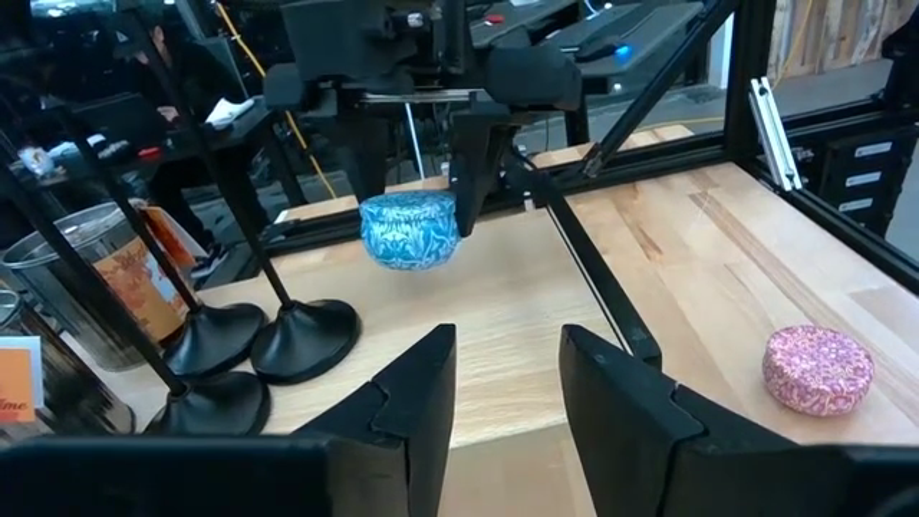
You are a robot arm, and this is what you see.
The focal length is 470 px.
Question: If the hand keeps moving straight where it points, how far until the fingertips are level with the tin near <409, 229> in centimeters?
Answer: around 17.4 cm

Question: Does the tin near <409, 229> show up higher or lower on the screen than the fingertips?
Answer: higher

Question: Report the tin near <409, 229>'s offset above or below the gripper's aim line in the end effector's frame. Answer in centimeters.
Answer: down 2.0 cm

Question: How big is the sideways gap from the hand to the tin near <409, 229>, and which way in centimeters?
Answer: left 4.3 cm

